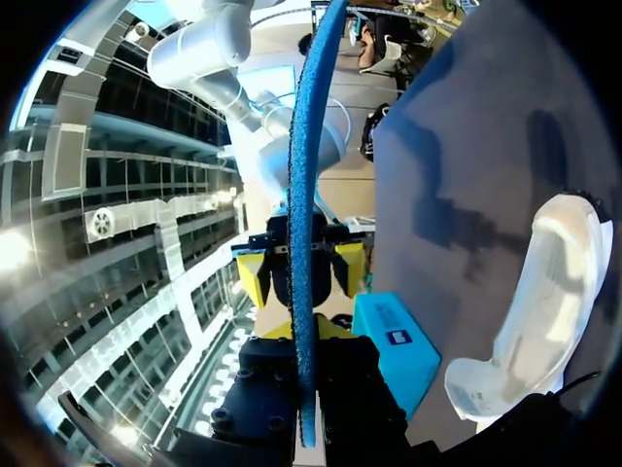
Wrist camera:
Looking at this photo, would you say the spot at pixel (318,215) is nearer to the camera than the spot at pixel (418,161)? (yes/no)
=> Yes
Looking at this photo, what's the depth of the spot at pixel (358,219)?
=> ~2.15 meters
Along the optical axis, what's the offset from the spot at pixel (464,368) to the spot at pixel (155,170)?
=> ~4.03 meters
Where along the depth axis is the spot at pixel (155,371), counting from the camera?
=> ~3.21 meters
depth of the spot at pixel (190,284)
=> ~4.62 meters
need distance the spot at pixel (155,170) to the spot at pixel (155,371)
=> ~5.19 meters
